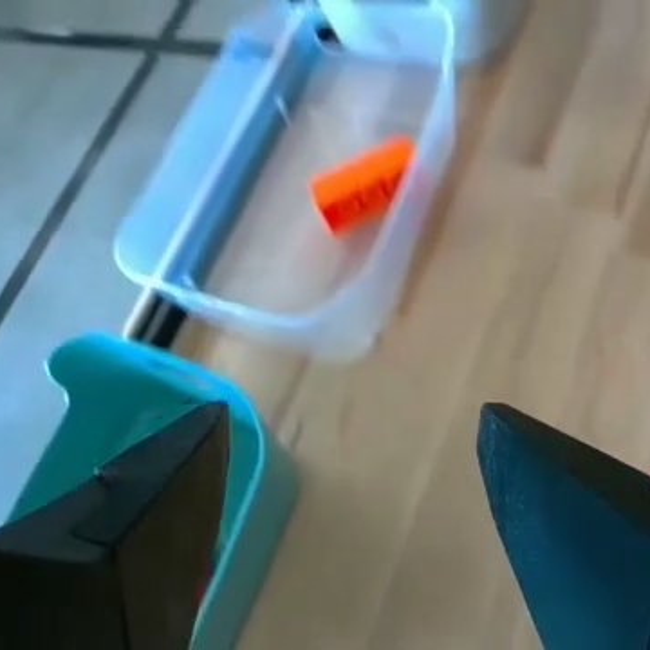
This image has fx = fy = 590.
<question>For this frame, decide whether the end effector is aligned with the orange brick to within 5 centimeters. (yes/no)</question>
<answer>yes</answer>
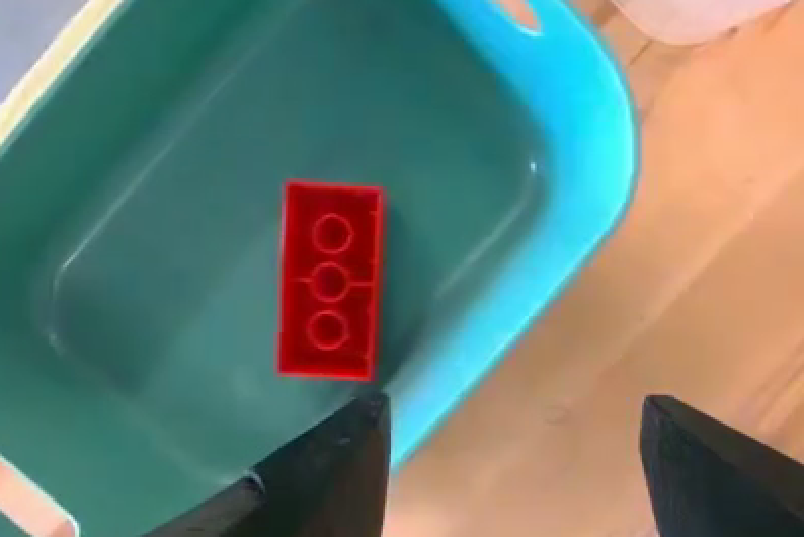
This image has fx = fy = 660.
<question>For this frame, decide whether the end effector is aligned with the green bin located at <485, 65> to within 3.9 centimeters. (yes/no)</question>
<answer>no</answer>
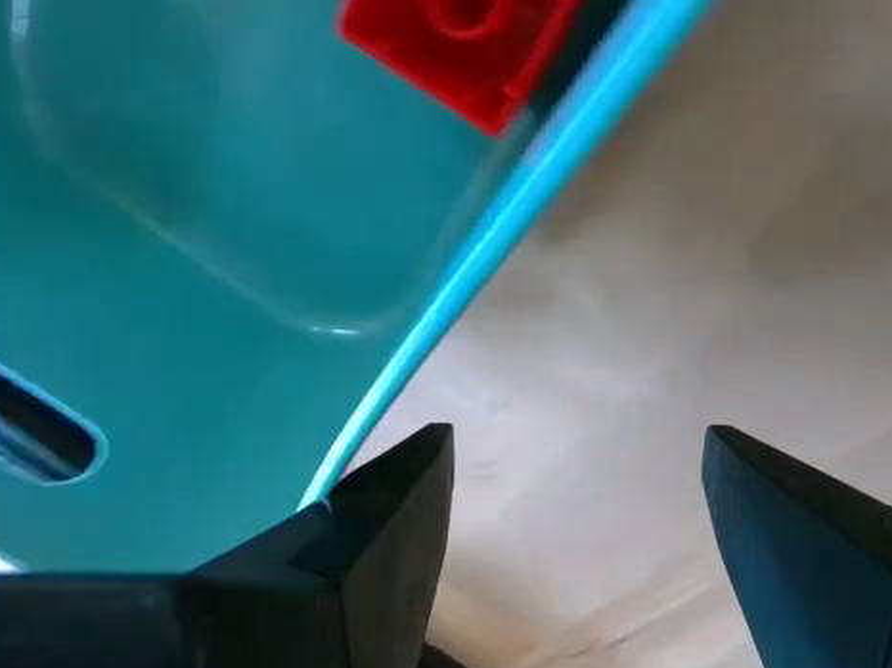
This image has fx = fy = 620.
<question>For this frame, decide whether the end effector is aligned with the green bin located at <148, 211> to within 5 centimeters. (yes/no)</question>
<answer>no</answer>
